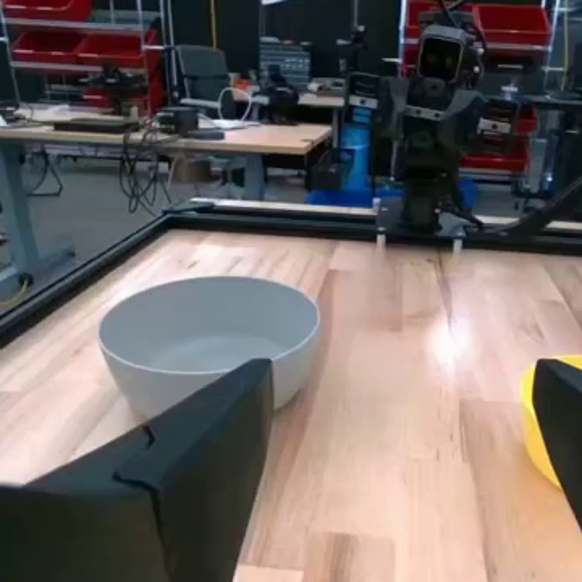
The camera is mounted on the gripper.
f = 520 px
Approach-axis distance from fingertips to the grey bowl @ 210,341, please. 315 millimetres
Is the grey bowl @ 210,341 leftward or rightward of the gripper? left
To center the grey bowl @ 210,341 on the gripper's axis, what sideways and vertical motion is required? left 141 millimetres, then down 137 millimetres
